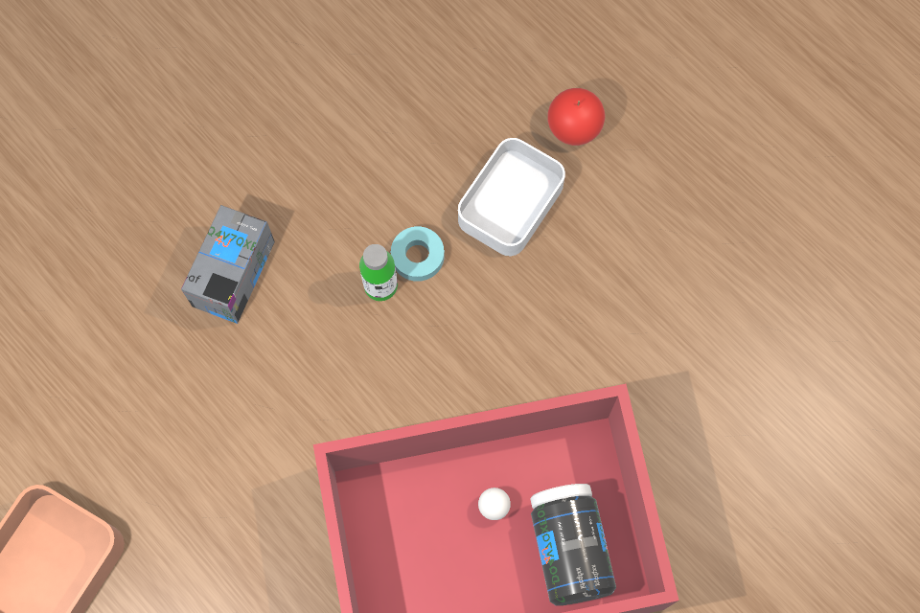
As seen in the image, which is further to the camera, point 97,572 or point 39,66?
point 39,66

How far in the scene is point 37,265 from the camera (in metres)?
1.777

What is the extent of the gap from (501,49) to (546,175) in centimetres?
20.2

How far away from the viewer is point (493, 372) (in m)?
1.730

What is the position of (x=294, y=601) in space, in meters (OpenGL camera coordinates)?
(-0.203, -0.362, -1.642)

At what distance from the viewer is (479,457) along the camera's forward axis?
169.3 cm

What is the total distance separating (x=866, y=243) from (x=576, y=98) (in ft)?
1.422

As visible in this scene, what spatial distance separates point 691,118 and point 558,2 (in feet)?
0.836

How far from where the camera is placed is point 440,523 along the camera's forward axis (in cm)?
166.8

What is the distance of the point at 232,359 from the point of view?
173.7cm

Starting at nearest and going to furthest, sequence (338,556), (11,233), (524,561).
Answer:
(338,556), (524,561), (11,233)

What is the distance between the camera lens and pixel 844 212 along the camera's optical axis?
1.796m

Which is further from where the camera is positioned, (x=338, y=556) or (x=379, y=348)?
(x=379, y=348)

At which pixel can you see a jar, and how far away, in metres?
(571,545), 1.578 metres

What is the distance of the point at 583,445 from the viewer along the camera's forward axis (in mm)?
1697

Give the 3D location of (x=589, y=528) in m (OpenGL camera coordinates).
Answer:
(0.155, -0.264, -1.590)

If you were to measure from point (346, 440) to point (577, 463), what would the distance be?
30.6 centimetres

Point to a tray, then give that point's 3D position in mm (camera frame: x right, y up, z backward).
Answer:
[511, 196], at (69, 148, -1802)

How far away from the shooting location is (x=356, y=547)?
65.32 inches
